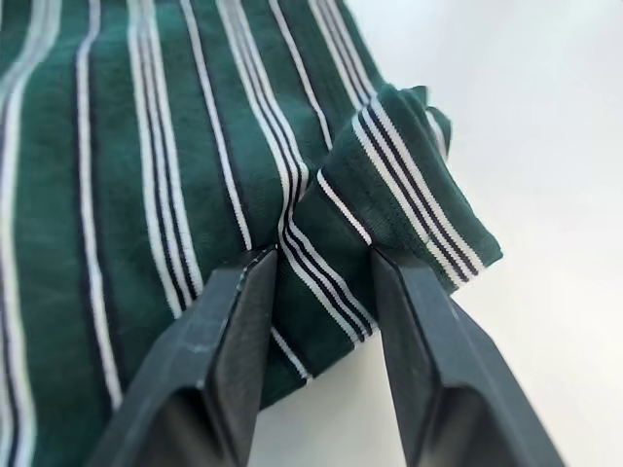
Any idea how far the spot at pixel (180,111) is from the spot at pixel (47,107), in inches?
Just about 1.6 in.
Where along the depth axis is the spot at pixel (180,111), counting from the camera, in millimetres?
It's 105 mm away.
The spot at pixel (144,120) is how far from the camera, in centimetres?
10.1 cm, roughly.
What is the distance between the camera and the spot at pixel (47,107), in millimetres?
I'd say 94 mm.
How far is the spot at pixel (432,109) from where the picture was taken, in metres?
Looks like 0.102 m.
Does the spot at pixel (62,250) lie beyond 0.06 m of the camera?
yep
